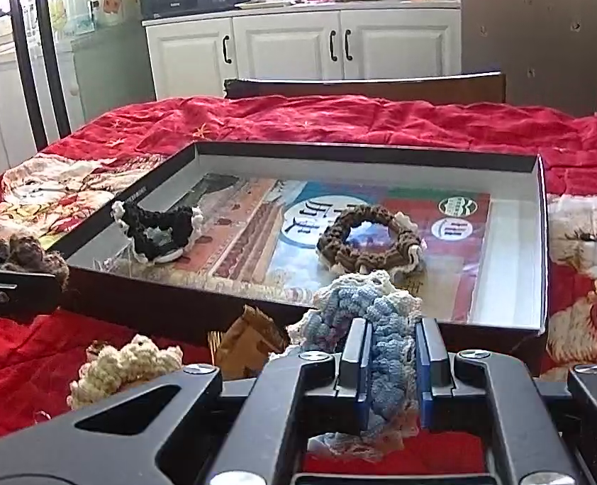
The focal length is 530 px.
Next, the distance between the point at (71, 15) and the point at (434, 407). In m, please. Round it. Format: JSON
Answer:
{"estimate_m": 2.3}
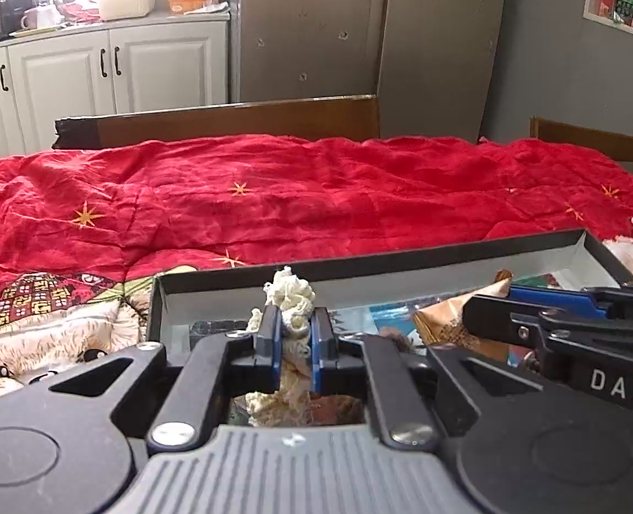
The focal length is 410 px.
Next, the distance between the point at (623, 188) and the point at (549, 213). In m, please. Round it. Format: JSON
Answer:
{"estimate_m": 0.2}
